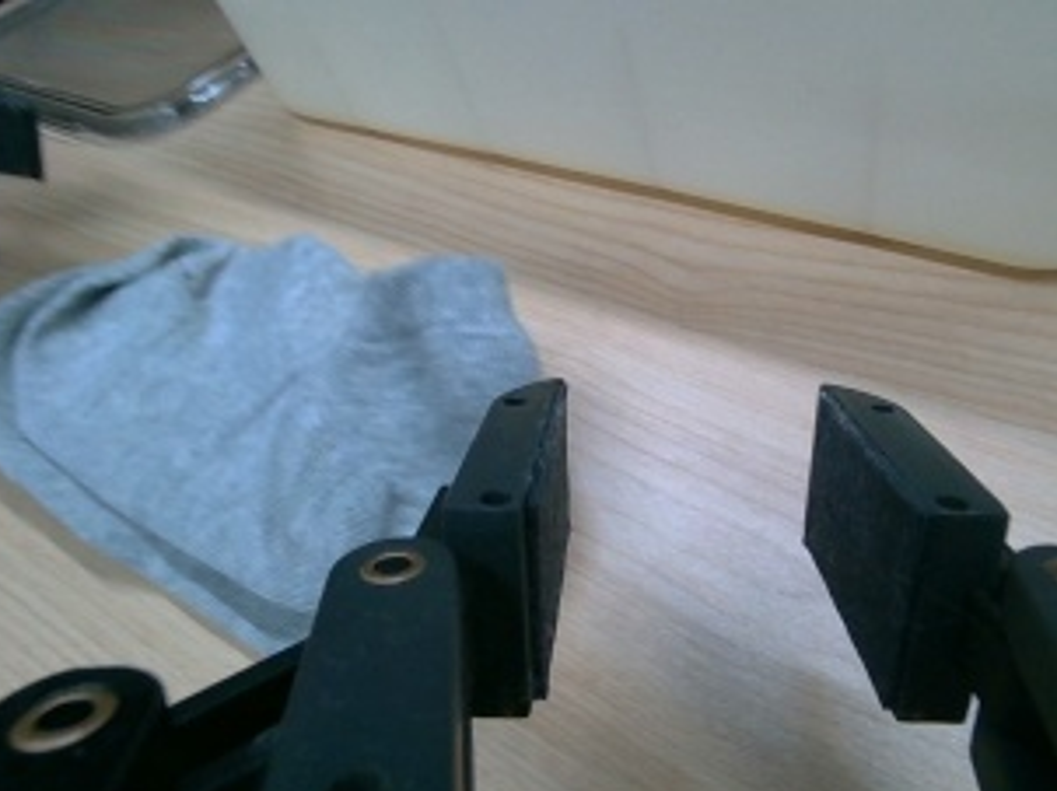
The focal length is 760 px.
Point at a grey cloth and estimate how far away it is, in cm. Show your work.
Position in the image: (225, 393)
Opposite edges: (97, 545), (328, 251)
Size in the image = √((328 − 97)² + (545 − 251)²) = 374 px
True size ≈ 8.5 cm
Depth = focal length × true size / size in the image = 760 × 8.5 / 374 = 17.3 cm
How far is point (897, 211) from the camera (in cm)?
16.7
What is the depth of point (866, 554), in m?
0.077
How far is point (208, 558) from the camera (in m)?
0.152
